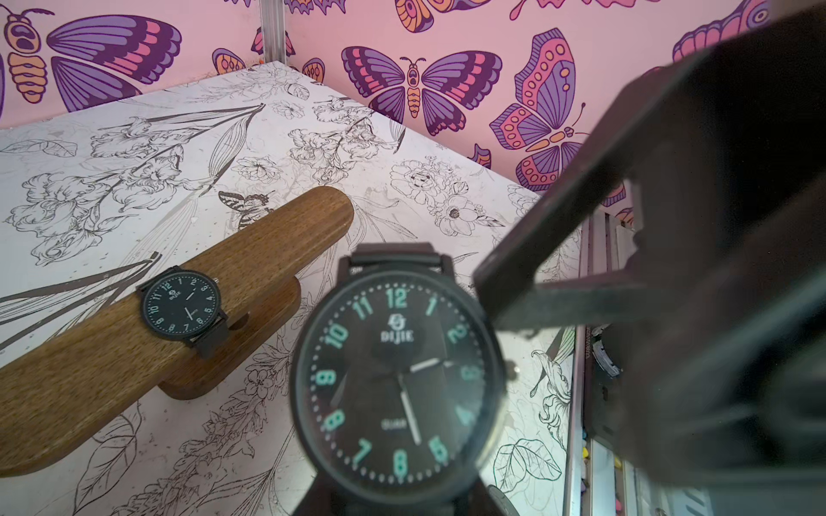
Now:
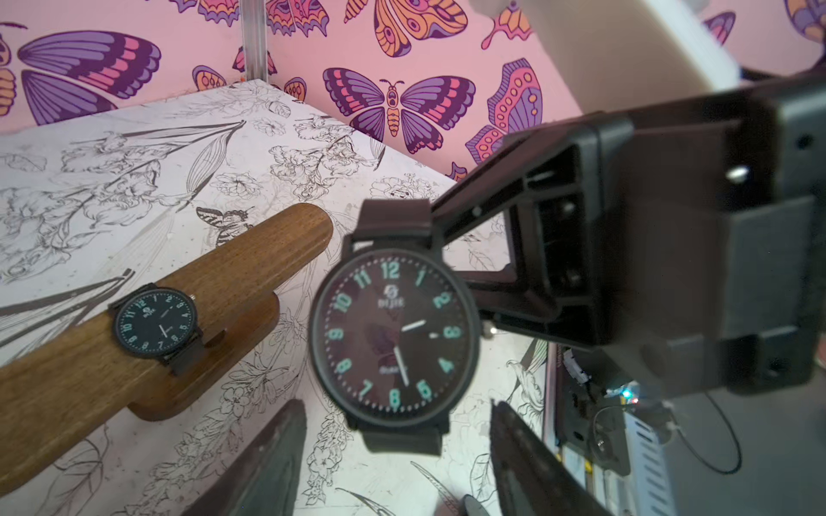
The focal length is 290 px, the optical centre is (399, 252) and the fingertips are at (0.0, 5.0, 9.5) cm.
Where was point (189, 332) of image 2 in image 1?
[214, 315]
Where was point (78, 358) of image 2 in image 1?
[109, 338]
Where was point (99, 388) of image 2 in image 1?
[129, 368]
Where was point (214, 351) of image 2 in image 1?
[239, 334]
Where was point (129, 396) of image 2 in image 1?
[158, 376]
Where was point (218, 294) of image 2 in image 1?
[241, 278]
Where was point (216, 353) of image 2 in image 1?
[240, 336]
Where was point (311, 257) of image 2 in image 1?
[331, 242]
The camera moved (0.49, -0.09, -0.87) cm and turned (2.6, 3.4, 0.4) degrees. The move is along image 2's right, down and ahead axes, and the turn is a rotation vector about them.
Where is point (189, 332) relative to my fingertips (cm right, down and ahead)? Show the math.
Same point in image 1: (214, 315)
Lens distortion: small
Corrected for the turn = (214, 315) rotated by (-2.6, -3.4, -0.4) degrees = (187, 333)
Disparity in x = 187 - 189 = -2 px, too small to triangulate
Depth ≈ 18.2 cm
Right of the camera ≈ -13.1 cm
Down from the camera ≈ 4.7 cm
From the fingertips = (right, down, depth) - fingertips = (-13.1, 4.7, 18.2) - (0.0, 5.0, 9.5) = (-13.1, -0.3, 8.7) cm
Would the fingertips close on that exact spot? no
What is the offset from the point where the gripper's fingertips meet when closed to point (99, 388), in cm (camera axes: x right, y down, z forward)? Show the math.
Same point in image 1: (129, 368)
Lens distortion: small
Corrected for the turn = (129, 368) rotated by (-2.6, -3.4, -0.4) degrees = (90, 393)
Disparity in x = 90 - 99 = -9 px, too small to triangulate
Depth ≈ 15.5 cm
Right of the camera ≈ -16.1 cm
Down from the camera ≈ 6.8 cm
From the fingertips = (right, down, depth) - fingertips = (-16.1, 6.8, 15.5) - (0.0, 5.0, 9.5) = (-16.1, 1.8, 6.0) cm
Would the fingertips close on that exact spot? no
